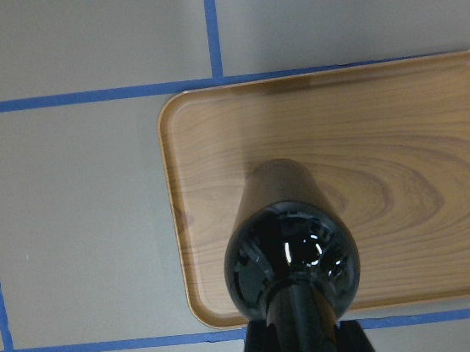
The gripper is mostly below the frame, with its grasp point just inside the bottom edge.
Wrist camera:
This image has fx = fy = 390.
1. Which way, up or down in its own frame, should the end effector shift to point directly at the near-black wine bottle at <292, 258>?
up
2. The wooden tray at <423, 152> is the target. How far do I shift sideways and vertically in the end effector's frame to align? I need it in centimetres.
12.6 cm right, then 8.4 cm up
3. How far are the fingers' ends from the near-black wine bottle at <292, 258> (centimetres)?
3.9 cm
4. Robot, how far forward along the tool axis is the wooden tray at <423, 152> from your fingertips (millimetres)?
210 mm
